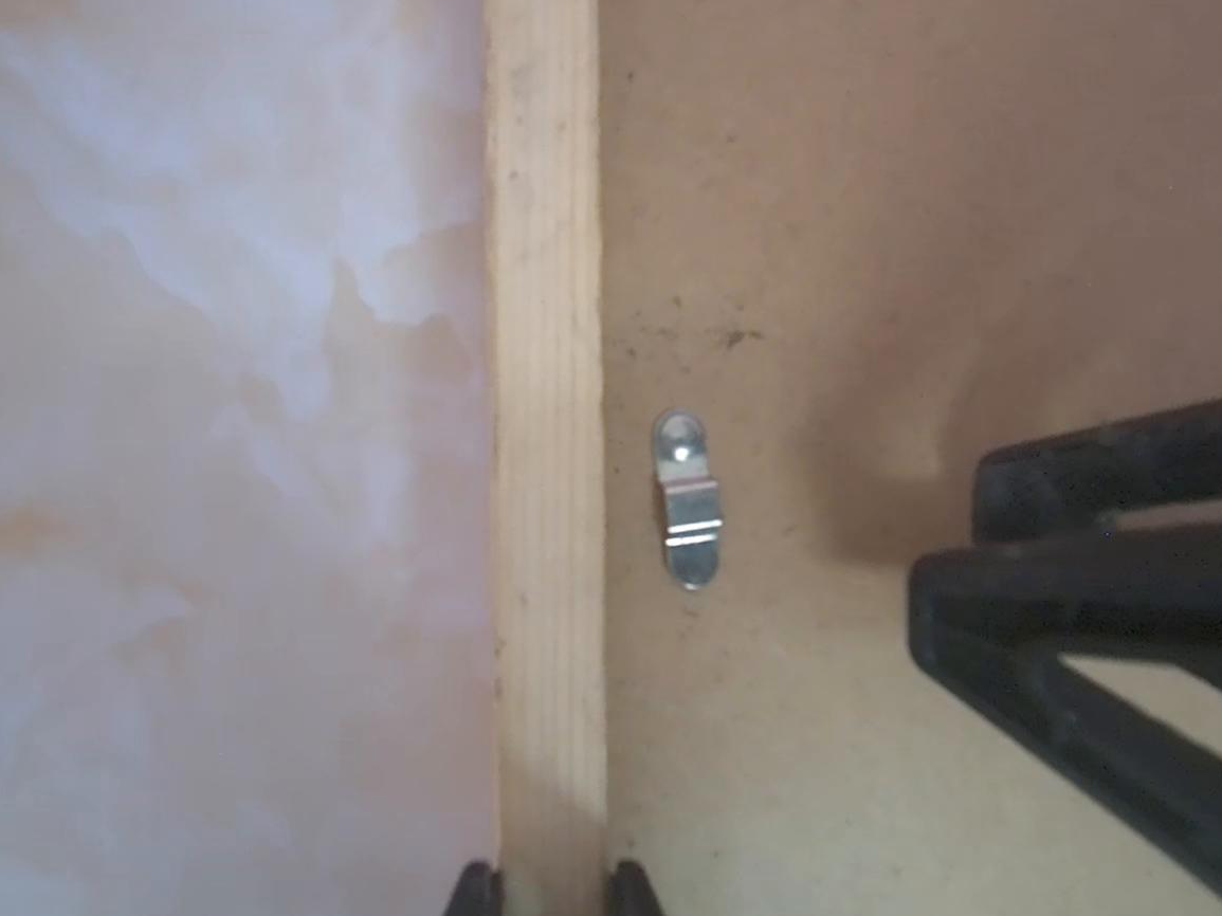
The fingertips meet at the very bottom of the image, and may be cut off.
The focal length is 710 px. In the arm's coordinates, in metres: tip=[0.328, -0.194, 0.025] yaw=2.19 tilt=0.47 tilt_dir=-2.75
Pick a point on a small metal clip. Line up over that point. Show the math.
Small metal clip: at (691, 496)
Spot straight below the gripper: (544, 907)
Offset right in the picture ≈ 0.022 m
Offset up in the picture ≈ 0.050 m
Picture right, in the arm's axes = (cos(yaw), sin(yaw)) = (cos(2.19), sin(2.19)) = (-0.580, 0.814)
Picture up, in the arm's axes = (-sin(yaw), cos(yaw)) = (-0.814, -0.580)
Move = offset right × picture right + offset up × picture up = 0.022 × (-0.580, 0.814) + 0.050 × (-0.814, -0.580) = (-0.053, -0.011) m
Goal = tip + move = (0.328, -0.194) + (-0.053, -0.011) = (0.275, -0.205) m
Distance to move = √((-0.053)² + (-0.011)²) = 0.054 m
Lined up before moving (within 0.02 m)? 0.054 ≥ 0.02, so no
